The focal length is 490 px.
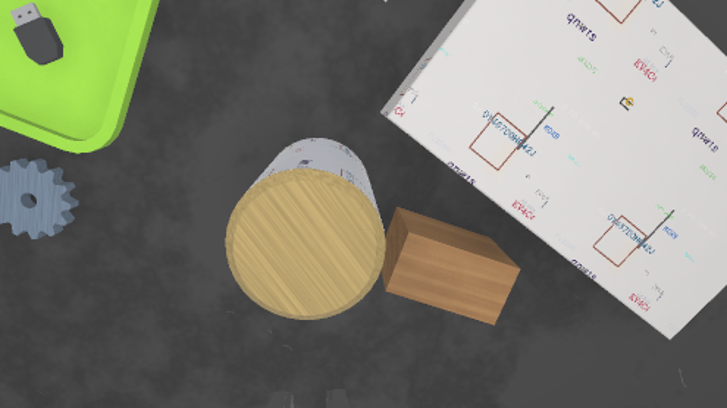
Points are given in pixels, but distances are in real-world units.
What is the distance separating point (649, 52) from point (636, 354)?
21.7cm

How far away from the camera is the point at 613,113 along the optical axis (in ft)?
0.866

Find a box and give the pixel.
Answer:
[610,129]

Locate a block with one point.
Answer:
(447, 266)

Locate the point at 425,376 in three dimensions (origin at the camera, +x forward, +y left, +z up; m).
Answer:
(0.351, -0.045, -0.126)

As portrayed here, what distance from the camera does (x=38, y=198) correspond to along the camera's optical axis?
0.298 meters

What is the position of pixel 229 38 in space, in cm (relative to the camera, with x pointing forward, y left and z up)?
(29.1, 7.9, 9.8)

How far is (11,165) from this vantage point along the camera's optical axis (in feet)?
0.959

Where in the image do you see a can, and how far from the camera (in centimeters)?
(307,232), 19.5 centimeters

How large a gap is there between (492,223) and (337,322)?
0.126 m

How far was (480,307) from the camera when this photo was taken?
0.277 metres

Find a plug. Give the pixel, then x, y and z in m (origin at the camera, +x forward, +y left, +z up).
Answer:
[37,35], at (0.274, 0.184, 0.095)

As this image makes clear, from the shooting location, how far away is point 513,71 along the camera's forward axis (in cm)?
25.6

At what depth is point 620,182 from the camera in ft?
0.896

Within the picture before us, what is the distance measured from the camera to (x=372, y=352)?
345 mm

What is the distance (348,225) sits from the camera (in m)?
0.195

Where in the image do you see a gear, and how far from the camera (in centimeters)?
(21,203), 29.8 centimeters
